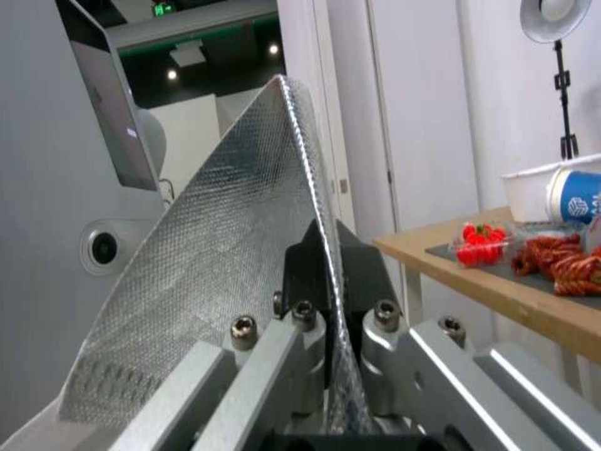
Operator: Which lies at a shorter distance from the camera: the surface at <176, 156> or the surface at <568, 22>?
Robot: the surface at <568, 22>
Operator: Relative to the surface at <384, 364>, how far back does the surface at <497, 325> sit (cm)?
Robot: 133 centimetres
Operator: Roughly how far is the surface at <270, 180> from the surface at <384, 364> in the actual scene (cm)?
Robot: 9 centimetres
